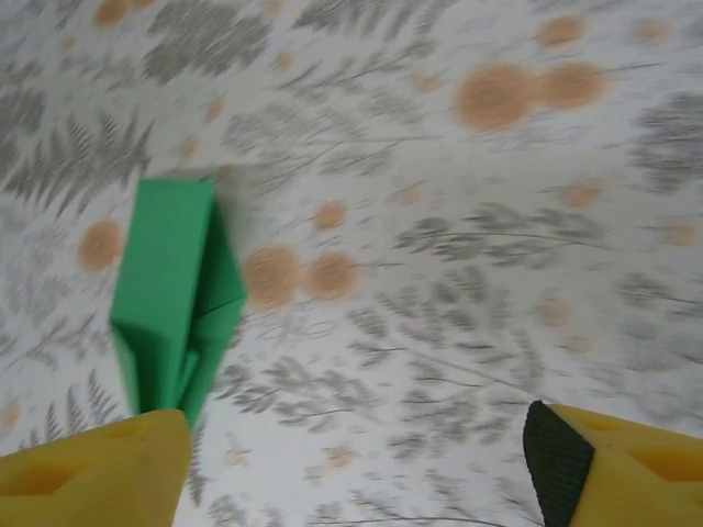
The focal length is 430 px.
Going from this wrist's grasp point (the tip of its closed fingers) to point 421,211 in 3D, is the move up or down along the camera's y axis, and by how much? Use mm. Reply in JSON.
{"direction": "up", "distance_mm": 65}

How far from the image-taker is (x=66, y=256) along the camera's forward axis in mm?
324

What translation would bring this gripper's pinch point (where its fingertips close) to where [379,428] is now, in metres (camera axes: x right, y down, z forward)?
(0.012, 0.050, 0.127)

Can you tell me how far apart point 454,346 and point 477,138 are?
0.12 m

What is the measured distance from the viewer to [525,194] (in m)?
0.23

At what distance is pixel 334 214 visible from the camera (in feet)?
0.86

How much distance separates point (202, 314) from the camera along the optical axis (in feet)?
0.88

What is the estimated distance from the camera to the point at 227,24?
340 mm

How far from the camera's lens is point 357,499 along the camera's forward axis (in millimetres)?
214

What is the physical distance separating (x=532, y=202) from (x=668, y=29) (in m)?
0.12

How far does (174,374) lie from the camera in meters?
0.24

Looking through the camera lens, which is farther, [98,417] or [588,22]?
[98,417]

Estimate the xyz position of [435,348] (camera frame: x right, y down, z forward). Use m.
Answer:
(0.042, 0.044, 0.223)

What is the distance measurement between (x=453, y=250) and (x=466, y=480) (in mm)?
114

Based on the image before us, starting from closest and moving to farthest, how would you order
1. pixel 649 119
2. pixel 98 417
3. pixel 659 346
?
pixel 659 346, pixel 649 119, pixel 98 417

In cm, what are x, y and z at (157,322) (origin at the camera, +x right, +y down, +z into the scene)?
(-11.8, 3.5, 25.5)

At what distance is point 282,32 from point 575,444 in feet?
1.09

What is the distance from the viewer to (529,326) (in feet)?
0.69

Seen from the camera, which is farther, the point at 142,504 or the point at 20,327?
the point at 20,327

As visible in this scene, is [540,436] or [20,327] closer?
[540,436]

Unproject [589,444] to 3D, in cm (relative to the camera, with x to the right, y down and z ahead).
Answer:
(3.9, 3.0, 7.0)

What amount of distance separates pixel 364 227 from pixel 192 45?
0.23 meters

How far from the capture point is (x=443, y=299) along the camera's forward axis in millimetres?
228

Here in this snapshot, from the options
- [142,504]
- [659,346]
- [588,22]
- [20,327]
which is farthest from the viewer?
[20,327]

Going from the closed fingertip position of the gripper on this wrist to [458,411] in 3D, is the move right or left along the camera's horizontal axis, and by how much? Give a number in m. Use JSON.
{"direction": "right", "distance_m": 0.050}

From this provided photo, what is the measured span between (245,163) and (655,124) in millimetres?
243

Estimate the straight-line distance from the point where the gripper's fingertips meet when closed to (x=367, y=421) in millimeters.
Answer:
138
